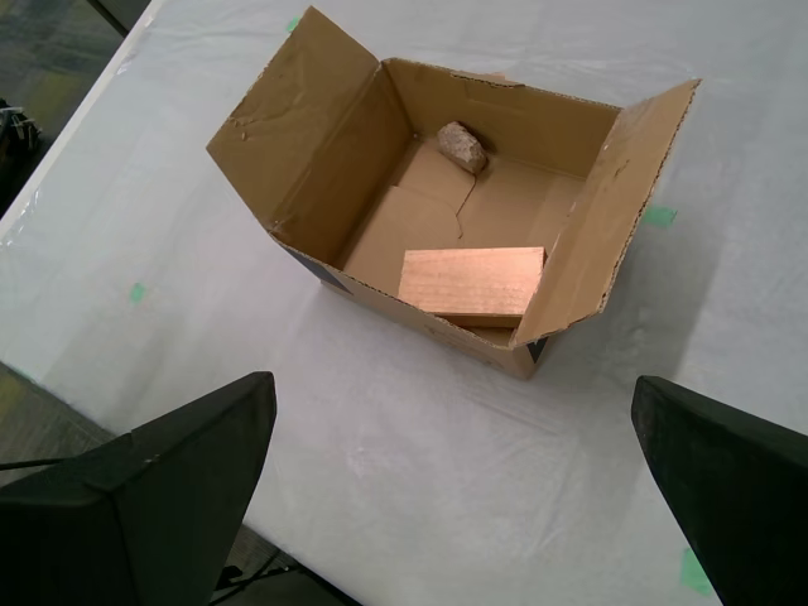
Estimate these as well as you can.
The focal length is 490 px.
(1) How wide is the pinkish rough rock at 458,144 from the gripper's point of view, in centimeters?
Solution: About 3.2cm.
